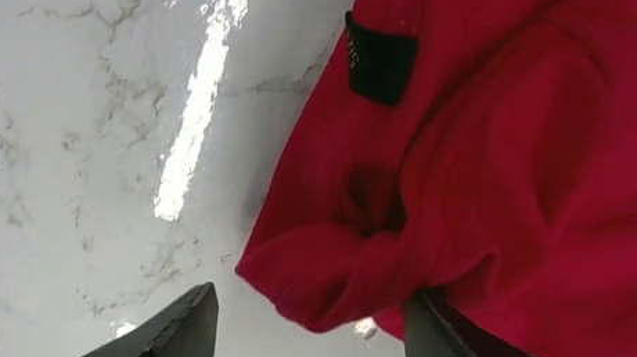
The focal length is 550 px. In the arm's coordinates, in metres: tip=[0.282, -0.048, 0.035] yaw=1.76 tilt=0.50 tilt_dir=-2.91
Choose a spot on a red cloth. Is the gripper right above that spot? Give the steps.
Red cloth: pixel (551, 179)
Where the gripper would land: (306, 298)
Offset right in the picture ≈ 0.066 m
Offset up in the picture ≈ 0.032 m
Picture right, in the arm's axes = (cos(yaw), sin(yaw)) = (cos(1.76), sin(1.76)) = (-0.188, 0.982)
Picture up, in the arm's axes = (-sin(yaw), cos(yaw)) = (-0.982, -0.188)
Move = offset right * picture right + offset up * picture up = 0.066 * (-0.188, 0.982) + 0.032 * (-0.982, -0.188) = (-0.044, 0.059) m
Target = tip + move = (0.282, -0.048) + (-0.044, 0.059) = (0.238, 0.011) m
Length of the move = sqrt((-0.044)^2 + 0.059^2) = 0.074 m
Lined up (within 0.02 m)? 0.074 >= 0.02, so no
